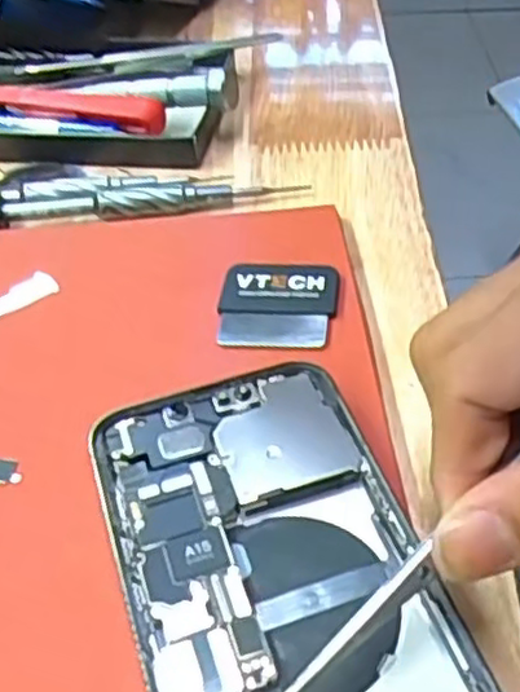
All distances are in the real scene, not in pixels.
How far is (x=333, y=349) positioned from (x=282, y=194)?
101mm

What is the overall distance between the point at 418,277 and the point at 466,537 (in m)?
0.146

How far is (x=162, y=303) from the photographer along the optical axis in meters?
0.290

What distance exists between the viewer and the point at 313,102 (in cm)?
40.7

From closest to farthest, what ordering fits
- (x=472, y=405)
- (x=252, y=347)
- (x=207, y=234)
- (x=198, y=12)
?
(x=472, y=405), (x=252, y=347), (x=207, y=234), (x=198, y=12)

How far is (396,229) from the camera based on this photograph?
1.081 ft

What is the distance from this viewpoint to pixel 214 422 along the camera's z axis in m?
0.240

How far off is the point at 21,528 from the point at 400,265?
16.5 cm

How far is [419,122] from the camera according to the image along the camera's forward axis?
5.859 feet

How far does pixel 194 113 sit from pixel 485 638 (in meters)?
0.267

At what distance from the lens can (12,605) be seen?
0.689 feet

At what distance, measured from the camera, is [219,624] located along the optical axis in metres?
0.194

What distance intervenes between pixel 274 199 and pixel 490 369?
0.186 metres

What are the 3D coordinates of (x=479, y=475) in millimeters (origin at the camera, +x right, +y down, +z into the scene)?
(51, 30, 190)

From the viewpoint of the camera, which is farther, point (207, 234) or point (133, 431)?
point (207, 234)

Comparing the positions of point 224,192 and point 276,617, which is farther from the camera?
point 224,192

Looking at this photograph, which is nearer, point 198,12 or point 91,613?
point 91,613

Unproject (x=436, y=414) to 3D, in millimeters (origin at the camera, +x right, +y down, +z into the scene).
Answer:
(41, 16, 192)

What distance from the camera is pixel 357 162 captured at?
369 millimetres

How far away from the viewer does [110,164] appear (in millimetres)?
374

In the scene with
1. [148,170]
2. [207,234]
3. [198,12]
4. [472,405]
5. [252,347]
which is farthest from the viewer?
[198,12]

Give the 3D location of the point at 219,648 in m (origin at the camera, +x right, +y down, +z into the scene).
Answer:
(-0.009, 0.069, 0.190)

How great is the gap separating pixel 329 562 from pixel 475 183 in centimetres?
168.1
